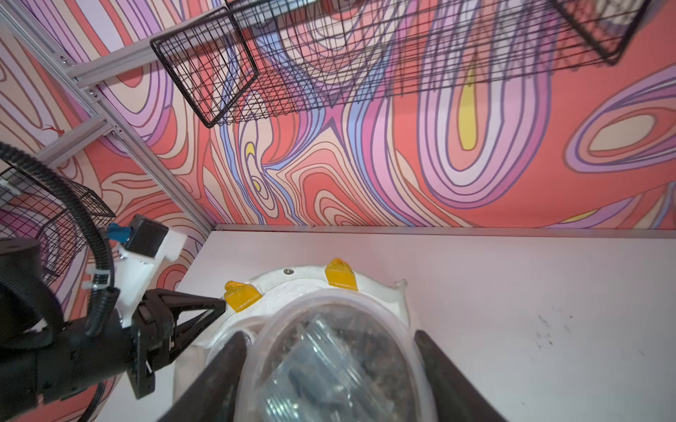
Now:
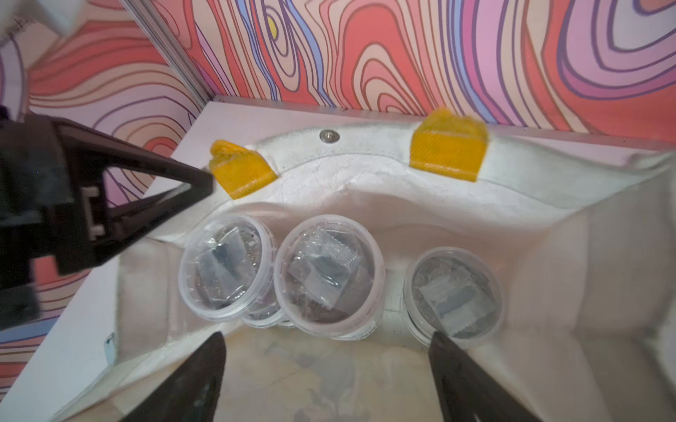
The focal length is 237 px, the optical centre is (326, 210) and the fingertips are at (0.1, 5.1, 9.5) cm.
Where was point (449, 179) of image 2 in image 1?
[347, 290]
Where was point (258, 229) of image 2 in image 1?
[250, 335]
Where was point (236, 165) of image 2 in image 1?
[239, 293]
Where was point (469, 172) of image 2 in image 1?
[354, 287]
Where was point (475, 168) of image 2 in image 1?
[355, 285]
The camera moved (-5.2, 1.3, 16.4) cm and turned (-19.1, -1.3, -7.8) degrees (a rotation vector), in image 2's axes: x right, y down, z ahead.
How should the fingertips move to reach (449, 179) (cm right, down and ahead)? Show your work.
Same point in image 1: (347, 290)
Lens distortion: small
With the camera's turn undone = (347, 290) rotated by (19.1, 1.3, 7.8) degrees = (346, 211)
Shift in x = 346 - 449 = -103 px
Pixels from centre = 346 - 326 = 20 px
Depth = (focal length * move right - pixels from centre * move ahead) / shift = (237 * (-5.2) - 20 * 16.4) / (-103) = (-1232.4 - 328) / (-103) = -1560.4 / (-103) = 15.1 cm
Right of the camera ≈ 7.8 cm
Down from the camera ≈ -1.8 cm
From the fingertips = (right, down, depth) - fingertips = (7.8, -1.8, 15.1) - (0.1, 5.1, 9.5) = (7.7, -6.9, 5.6) cm
Is that point where the fingertips would close? no
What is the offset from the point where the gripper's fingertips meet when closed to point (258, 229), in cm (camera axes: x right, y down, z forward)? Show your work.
Same point in image 1: (250, 335)
Lens distortion: small
With the camera's turn undone = (250, 335) rotated by (19.1, 1.3, 7.8) degrees = (254, 237)
Shift in y = 237 - 229 = 8 px, too small to triangulate
Estimated depth ≈ 16.6 cm
Right of the camera = (x - centre x) * depth / focal length = (258 - 326) * 16.6 / 237 = -4.8 cm
Down from the camera = (y - centre y) * depth / focal length = (229 - 210) * 16.6 / 237 = 1.3 cm
From the fingertips = (right, down, depth) - fingertips = (-4.8, 1.3, 16.6) - (0.1, 5.1, 9.5) = (-4.9, -3.8, 7.1) cm
Is that point where the fingertips would close? no
